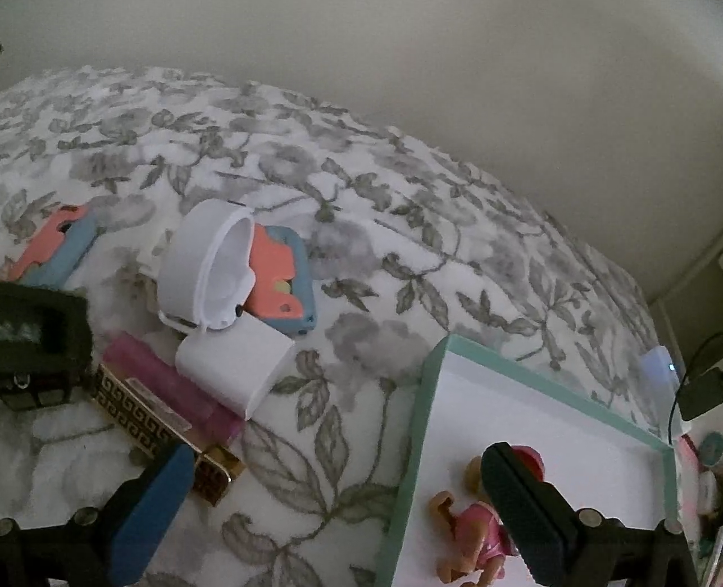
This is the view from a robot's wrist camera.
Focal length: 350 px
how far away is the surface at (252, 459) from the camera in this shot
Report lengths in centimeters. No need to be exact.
The surface at (252, 459) sits about 14 centimeters away.
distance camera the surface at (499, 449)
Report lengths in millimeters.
About 93 millimeters.
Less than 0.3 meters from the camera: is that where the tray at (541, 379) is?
Yep
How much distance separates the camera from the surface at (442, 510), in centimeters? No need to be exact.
It's roughly 14 centimeters from the lens.
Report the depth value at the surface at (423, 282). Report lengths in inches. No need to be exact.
Close to 10 inches.
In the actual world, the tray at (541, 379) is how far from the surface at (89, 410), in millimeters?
My estimate is 260 millimeters.
